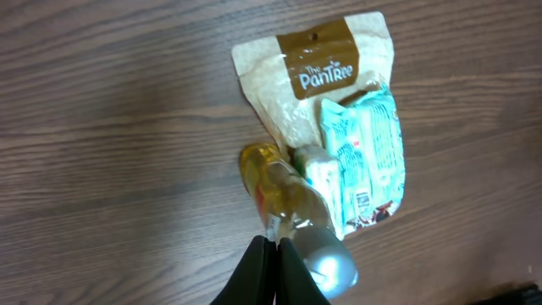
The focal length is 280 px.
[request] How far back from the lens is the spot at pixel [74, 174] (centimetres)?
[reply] It's roughly 24.8 centimetres from the lens.
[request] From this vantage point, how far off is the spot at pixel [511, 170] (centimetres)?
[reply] Close to 38.6 centimetres.
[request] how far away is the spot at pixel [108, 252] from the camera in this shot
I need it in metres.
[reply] Looks like 0.277 metres.
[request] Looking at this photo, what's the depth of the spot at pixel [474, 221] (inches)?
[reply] Maybe 15.6 inches.
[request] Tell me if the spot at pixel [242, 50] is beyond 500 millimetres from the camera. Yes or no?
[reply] no
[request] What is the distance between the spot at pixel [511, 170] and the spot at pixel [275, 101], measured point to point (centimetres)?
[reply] 37.0 centimetres or so.
